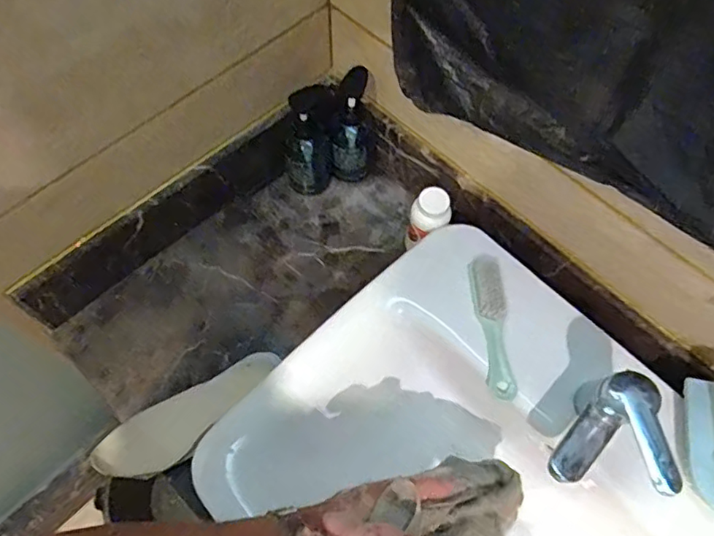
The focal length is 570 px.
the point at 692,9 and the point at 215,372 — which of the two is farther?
the point at 215,372

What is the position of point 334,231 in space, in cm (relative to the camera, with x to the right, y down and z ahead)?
(-3.3, -5.4, 82.2)

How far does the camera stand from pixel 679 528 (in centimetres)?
59.1

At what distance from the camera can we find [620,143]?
19.01 inches

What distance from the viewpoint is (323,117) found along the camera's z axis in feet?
2.529

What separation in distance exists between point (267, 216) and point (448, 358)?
338 mm

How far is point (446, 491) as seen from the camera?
52.7 cm

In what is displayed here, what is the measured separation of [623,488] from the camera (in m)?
0.633

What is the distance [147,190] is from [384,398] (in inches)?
15.31

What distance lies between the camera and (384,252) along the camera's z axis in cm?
80.3

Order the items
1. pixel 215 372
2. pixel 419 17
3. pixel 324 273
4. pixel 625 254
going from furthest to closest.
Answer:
pixel 324 273
pixel 215 372
pixel 625 254
pixel 419 17

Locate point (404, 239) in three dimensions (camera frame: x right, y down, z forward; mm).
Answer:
(67, -41, 797)

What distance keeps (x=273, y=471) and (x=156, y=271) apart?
1.090 feet

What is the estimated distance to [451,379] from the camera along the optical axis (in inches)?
26.86

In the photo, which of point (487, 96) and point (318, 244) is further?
point (318, 244)

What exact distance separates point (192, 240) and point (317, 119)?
0.245 meters

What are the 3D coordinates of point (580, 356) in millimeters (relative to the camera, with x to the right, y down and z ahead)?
(250, 100, 635)

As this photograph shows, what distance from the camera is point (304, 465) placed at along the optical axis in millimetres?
620

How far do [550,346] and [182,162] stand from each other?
50.4cm

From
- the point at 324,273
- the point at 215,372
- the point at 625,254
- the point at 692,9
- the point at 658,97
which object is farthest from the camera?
the point at 324,273

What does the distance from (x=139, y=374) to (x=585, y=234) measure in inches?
22.66

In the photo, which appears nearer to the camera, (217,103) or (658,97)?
(658,97)

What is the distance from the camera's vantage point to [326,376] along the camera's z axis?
2.066 ft
